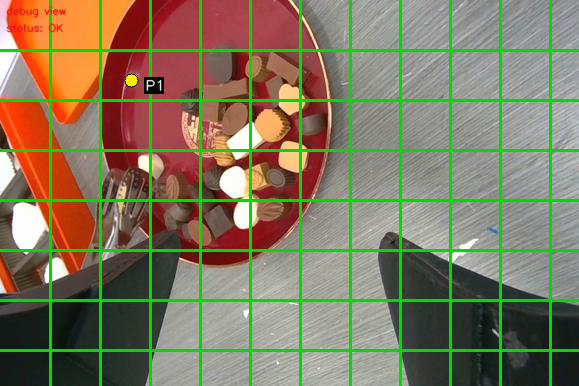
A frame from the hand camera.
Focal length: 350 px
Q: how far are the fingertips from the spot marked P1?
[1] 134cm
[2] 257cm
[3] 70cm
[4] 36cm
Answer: [4] 36cm
